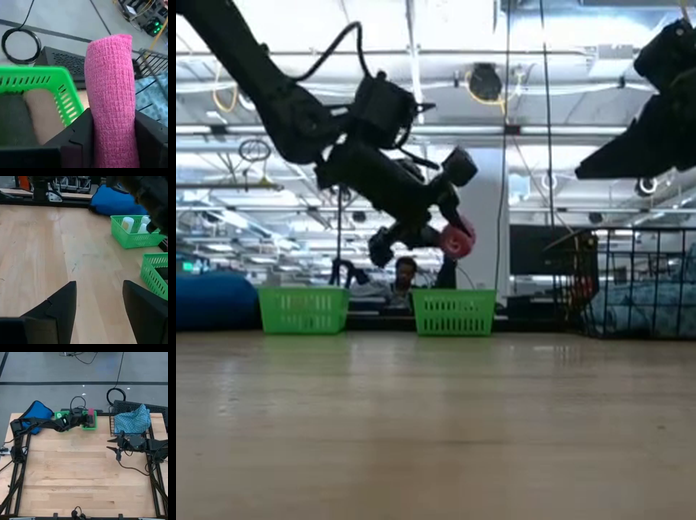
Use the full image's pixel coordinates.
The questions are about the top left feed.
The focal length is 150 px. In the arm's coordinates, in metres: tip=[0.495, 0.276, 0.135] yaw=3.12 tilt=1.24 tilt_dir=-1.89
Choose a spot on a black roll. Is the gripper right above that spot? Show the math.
Black roll: pixel (4, 122)
Going straight down, the gripper lands at: (110, 112)
Error right in the image ~ -0.053 m
Error up in the image ~ 0.016 m (as if seen from straight overhead; perspective puts the point's pixel below the landing spot)
Image right, in the arm's axes = (cos(yaw), sin(yaw)) = (cos(3.12), sin(3.12)) = (-1.000, 0.022)
Image up, in the arm's axes = (-sin(yaw), cos(yaw)) = (-0.022, -1.000)
Move = error right * image right + error up * image up = -0.053 * (-1.000, 0.022) + 0.016 * (-0.022, -1.000) = (0.053, -0.017) m
Goal = tip + move = (0.495, 0.276) + (0.053, -0.017) = (0.548, 0.259) m
Distance to move = sqrt(0.053**2 + (-0.017)**2) = 0.056 m
Lined up (within 0.02 m)? 0.056 >= 0.02, so no
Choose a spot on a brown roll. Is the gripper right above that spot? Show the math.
Brown roll: pixel (46, 112)
Going straight down, the gripper lands at: (110, 112)
Error right in the image ~ -0.015 m
Error up in the image ~ 0.043 m
Image right, in the arm's axes = (cos(yaw), sin(yaw)) = (cos(3.12), sin(3.12)) = (-1.000, 0.022)
Image up, in the arm's axes = (-sin(yaw), cos(yaw)) = (-0.022, -1.000)
Move = error right * image right + error up * image up = -0.015 * (-1.000, 0.022) + 0.043 * (-0.022, -1.000) = (0.014, -0.043) m
Goal = tip + move = (0.495, 0.276) + (0.014, -0.043) = (0.509, 0.233) m
Distance to move = sqrt(0.014**2 + (-0.043)**2) = 0.045 m
Lined up (within 0.02 m)? 0.045 >= 0.02, so no
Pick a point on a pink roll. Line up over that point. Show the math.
Pink roll: pixel (110, 88)
Going straight down, the gripper lands at: (110, 112)
Error right in the image ~ -0.021 m
Error up in the image ~ -0.004 m
Image right, in the arm's axes = (cos(yaw), sin(yaw)) = (cos(3.12), sin(3.12)) = (-1.000, 0.022)
Image up, in the arm's axes = (-sin(yaw), cos(yaw)) = (-0.022, -1.000)
Move = error right * image right + error up * image up = -0.021 * (-1.000, 0.022) + (-0.004) * (-0.022, -1.000) = (0.021, 0.004) m
Goal = tip + move = (0.495, 0.276) + (0.021, 0.004) = (0.516, 0.280) m
Distance to move = sqrt(0.021**2 + 0.004**2) = 0.021 m
Lined up before the move (within 0.02 m)? 0.021 >= 0.02, so no
